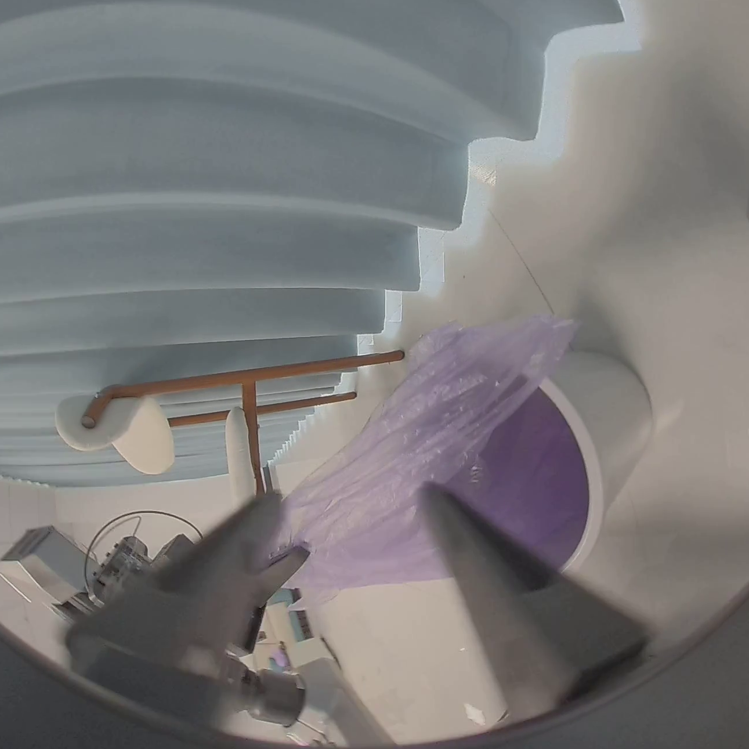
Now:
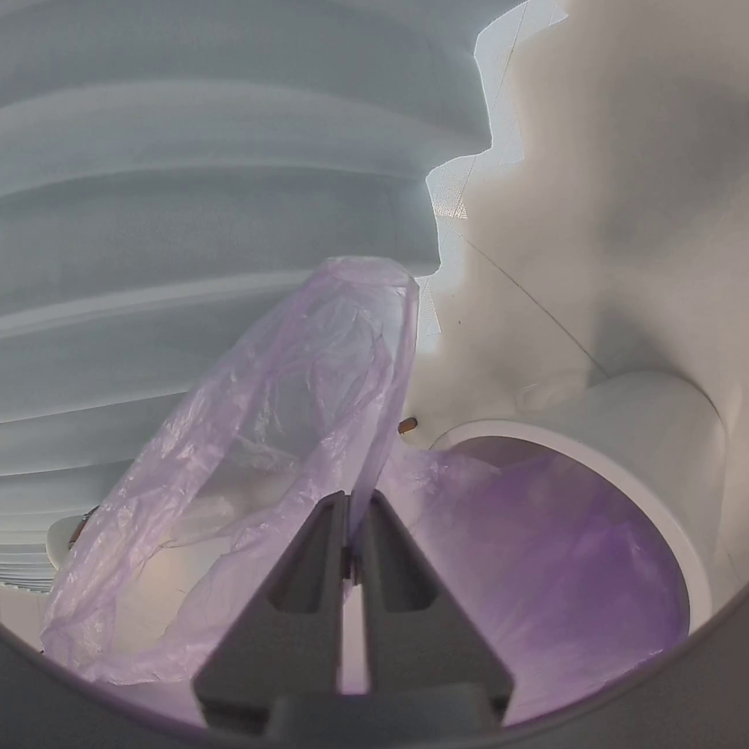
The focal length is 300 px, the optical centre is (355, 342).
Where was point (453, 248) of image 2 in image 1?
[476, 212]
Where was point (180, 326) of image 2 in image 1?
[221, 228]
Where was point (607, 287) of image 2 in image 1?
[592, 282]
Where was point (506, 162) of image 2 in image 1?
[543, 154]
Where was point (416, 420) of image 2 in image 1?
[403, 353]
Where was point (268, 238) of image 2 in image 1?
[325, 167]
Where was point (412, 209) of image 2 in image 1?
[450, 169]
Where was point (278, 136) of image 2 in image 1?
[354, 79]
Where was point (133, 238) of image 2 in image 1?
[204, 142]
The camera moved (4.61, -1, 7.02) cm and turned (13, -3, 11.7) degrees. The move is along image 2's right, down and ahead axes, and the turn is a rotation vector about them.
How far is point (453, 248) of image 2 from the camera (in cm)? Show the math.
In image 1: (476, 212)
Lens distortion: too large to triangulate
Depth ≈ 47.1 cm
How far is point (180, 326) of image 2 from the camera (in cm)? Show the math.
In image 1: (221, 228)
Lens distortion: too large to triangulate
Depth ≈ 41.4 cm
